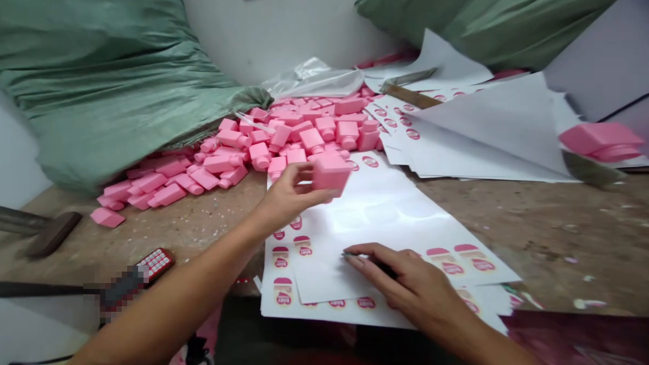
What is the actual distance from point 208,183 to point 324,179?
0.300 metres

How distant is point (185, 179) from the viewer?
1.118ft

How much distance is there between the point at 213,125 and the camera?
380mm

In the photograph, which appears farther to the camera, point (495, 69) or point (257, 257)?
point (495, 69)

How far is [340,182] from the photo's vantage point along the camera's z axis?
0.226m

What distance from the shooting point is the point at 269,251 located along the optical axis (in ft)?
0.851

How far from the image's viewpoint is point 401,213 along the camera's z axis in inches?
12.66

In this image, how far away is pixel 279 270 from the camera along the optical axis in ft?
0.797

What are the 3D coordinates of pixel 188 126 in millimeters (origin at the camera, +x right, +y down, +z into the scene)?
(-317, -183, 329)

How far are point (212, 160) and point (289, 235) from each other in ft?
0.901

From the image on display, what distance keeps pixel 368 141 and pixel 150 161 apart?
577 millimetres

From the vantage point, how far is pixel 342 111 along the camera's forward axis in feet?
1.690

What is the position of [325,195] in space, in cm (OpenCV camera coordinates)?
(-0.1, 2.1, 21.1)

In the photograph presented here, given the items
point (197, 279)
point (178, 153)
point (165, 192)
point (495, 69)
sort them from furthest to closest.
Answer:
1. point (495, 69)
2. point (178, 153)
3. point (165, 192)
4. point (197, 279)

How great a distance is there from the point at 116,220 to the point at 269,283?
16.10 inches

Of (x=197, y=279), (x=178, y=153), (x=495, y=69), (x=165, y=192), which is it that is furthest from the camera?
(x=495, y=69)

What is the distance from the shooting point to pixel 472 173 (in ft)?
1.365

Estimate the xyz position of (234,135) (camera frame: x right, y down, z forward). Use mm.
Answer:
(-202, -146, 350)

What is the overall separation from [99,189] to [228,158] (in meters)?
0.387

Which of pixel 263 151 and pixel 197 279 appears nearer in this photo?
pixel 197 279

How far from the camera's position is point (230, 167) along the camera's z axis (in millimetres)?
348

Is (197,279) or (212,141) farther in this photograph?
(212,141)

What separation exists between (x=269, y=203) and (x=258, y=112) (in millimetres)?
400
